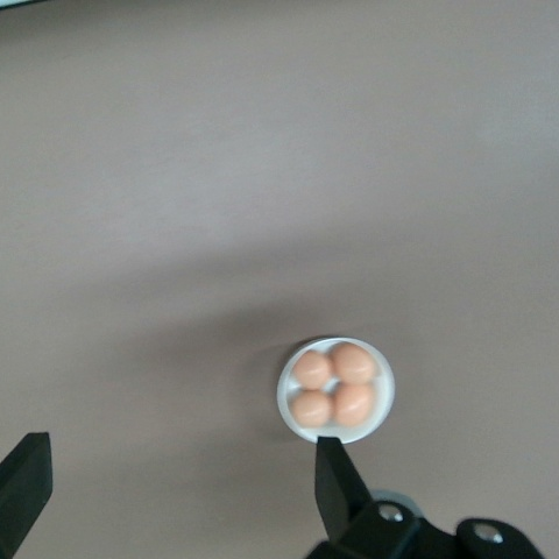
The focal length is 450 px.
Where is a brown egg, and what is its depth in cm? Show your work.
Position in the image: (355, 366)
Endpoints: (335, 347), (369, 380)
Size in the image = √((369 - 335)² + (380 - 347)²) = 47 px
Real size ≈ 4.9 cm
Depth = focal length × real size / size in the image = 450 × 4.9 / 47 = 46.9 cm
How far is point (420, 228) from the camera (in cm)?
50.3
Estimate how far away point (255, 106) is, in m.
0.484
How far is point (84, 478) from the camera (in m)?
0.536
